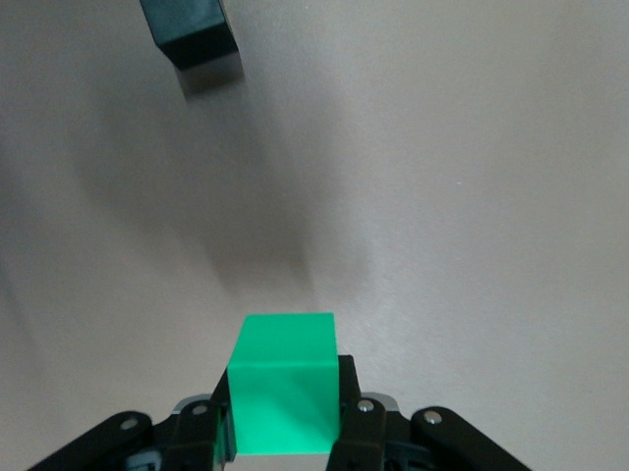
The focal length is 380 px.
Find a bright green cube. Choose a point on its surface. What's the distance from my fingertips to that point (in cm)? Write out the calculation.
Where the fingertips would meet: at (291, 375), depth ~ 16.4 cm
Bright green cube: at (282, 368), depth ~ 12.0 cm
Forward = object depth - fingertip depth = 12.0 - 16.4 = -4.4 cm
Right of the fingertips ~ 0.0 cm
Down from the fingertips ~ -1.8 cm
Straight-line distance = sqrt(forward**2 + right**2 + down**2) = sqrt((-4.4)**2 + 0.0**2 + (-1.8)**2) = 4.8 cm
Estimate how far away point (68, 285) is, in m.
0.220
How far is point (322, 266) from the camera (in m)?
0.222
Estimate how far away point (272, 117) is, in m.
0.212
